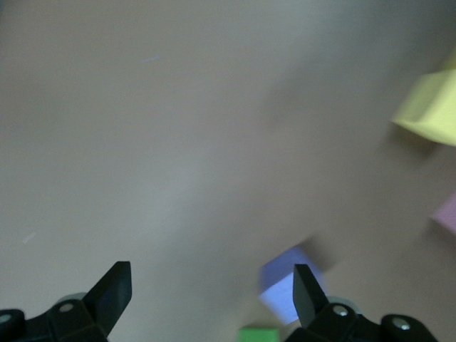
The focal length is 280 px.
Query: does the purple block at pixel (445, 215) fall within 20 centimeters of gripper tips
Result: No.
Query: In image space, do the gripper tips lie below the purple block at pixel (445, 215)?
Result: Yes.
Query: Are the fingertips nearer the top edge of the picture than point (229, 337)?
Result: Yes.
